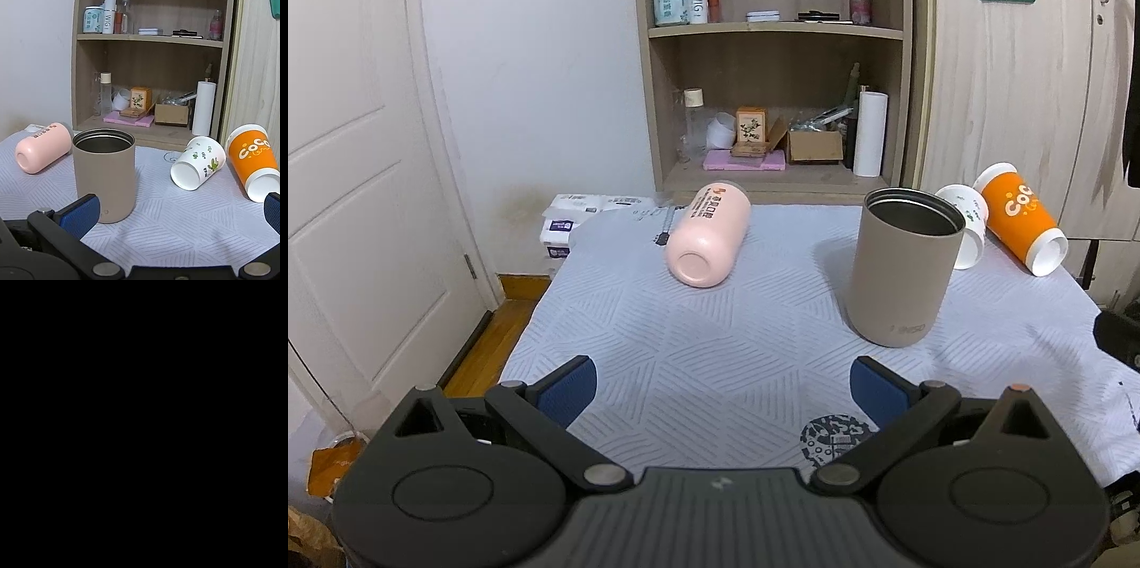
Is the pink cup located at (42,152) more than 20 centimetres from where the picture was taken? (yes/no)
yes
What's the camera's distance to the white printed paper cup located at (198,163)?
38.5 centimetres from the camera.
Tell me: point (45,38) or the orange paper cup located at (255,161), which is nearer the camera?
Pretty sure it's the orange paper cup located at (255,161).
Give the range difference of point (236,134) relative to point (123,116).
Roughly -49.5 centimetres.
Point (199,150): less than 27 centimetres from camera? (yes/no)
no
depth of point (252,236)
That's 29.6 centimetres.
